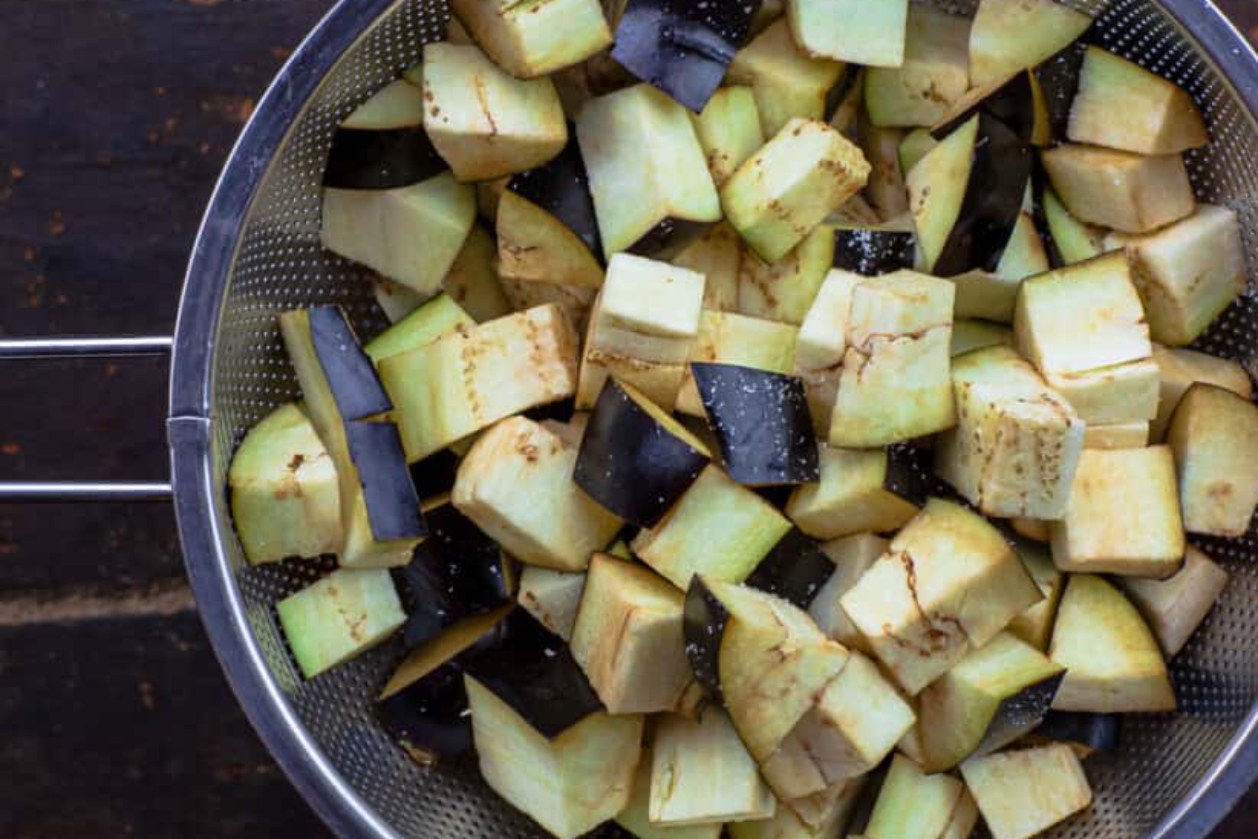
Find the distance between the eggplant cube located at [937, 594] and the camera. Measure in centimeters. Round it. 38 centimeters or so.
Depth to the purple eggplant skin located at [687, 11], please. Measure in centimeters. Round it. It's roughly 39 centimeters from the lens.
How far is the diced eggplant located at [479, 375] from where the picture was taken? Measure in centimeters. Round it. Close to 39 centimeters.
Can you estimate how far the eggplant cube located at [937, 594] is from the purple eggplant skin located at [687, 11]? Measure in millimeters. About 126 millimeters, straight-line.
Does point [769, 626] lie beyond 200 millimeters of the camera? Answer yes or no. Yes.
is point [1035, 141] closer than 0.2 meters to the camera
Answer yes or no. No.
